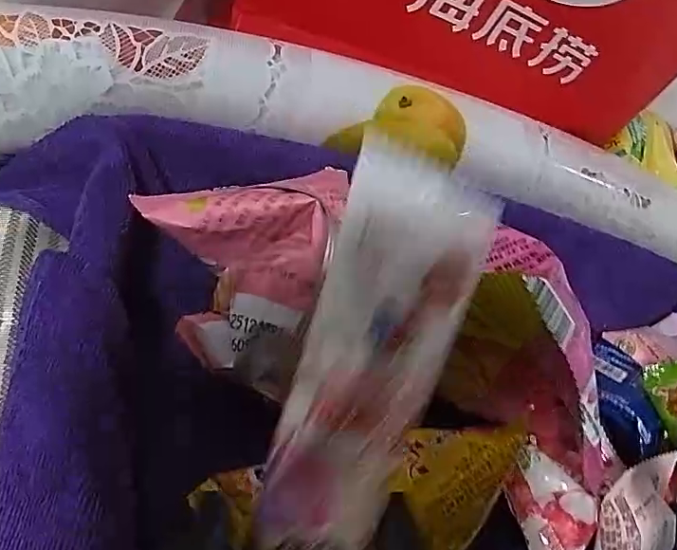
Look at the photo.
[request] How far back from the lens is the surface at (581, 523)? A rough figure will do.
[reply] Maybe 18 centimetres.
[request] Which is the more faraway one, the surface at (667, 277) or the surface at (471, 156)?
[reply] That would be the surface at (667, 277).
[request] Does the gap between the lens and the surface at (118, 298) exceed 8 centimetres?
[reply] yes
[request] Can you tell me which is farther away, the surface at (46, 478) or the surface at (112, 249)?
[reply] The surface at (112, 249) lies farther out.
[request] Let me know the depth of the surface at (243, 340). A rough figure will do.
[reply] Depth: 15 centimetres.
